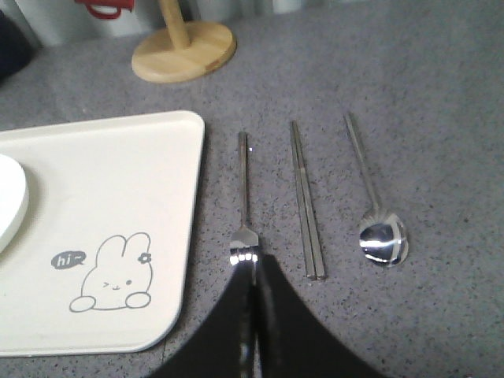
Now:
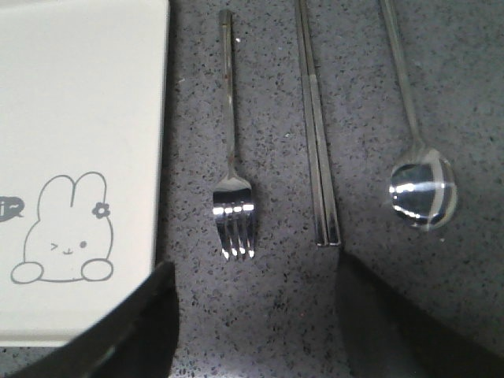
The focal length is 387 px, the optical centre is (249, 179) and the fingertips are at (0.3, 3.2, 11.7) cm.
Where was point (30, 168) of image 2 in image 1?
[93, 231]
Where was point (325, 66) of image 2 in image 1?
[311, 164]
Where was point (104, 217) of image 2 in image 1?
[146, 263]
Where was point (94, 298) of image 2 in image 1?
[133, 321]
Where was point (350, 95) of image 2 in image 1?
[329, 181]
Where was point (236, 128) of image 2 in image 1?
[248, 202]
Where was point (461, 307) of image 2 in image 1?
[419, 320]
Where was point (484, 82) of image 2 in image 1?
[423, 172]
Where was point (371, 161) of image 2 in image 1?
[346, 222]
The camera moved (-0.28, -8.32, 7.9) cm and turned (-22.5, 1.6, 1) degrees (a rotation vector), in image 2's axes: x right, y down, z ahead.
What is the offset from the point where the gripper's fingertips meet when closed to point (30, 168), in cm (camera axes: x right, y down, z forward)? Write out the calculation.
Same point in image 1: (93, 231)
Lens distortion: small
With the camera's turn undone = (93, 231) rotated by (22.5, -1.6, -1) degrees = (76, 79)
Shift in y = 79 - 168 = -89 px
Pixels from centre = 79 - 179 = -100 px
Depth = (focal length × move down - pixels from centre × move ahead) / shift = (387 × (-8.32) - (-100) × 7.9) / (-89) = (-3219.84 - (-790)) / (-89) = -2429.84 / (-89) = 27.3 cm
Right of the camera ≈ -15.3 cm
Down from the camera ≈ -0.8 cm
From the fingertips = (right, down, depth) - fingertips = (-15.3, -0.8, 27.3) - (0.3, 3.2, 11.7) = (-15.6, -4.0, 15.6) cm
If I closed now, would that point be between the fingertips? no
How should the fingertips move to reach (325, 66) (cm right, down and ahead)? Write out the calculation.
Same point in image 1: (311, 164)
Lens distortion: small
With the camera's turn undone = (311, 164) rotated by (22.5, -1.6, -1) degrees = (304, 0)
Shift in y = 0 - 66 = -66 px
Pixels from centre = 0 - 179 = -179 px
Depth = (focal length × move down - pixels from centre × move ahead) / shift = (387 × (-8.32) - (-179) × 7.9) / (-66) = (-3219.84 - (-1414.1)) / (-66) = -1805.74 / (-66) = 27.4 cm
Right of the camera = (x - centre x) × depth / focal length = (325 - 249) × 27.4 / 387 = 5.4 cm
Down from the camera = (y - centre y) × depth / focal length = (66 - 179) × 27.4 / 387 = -8.0 cm
From the fingertips = (right, down, depth) - fingertips = (5.4, -8.0, 27.4) - (0.3, 3.2, 11.7) = (5.1, -11.2, 15.7) cm
If I closed now, would that point be between the fingertips? no
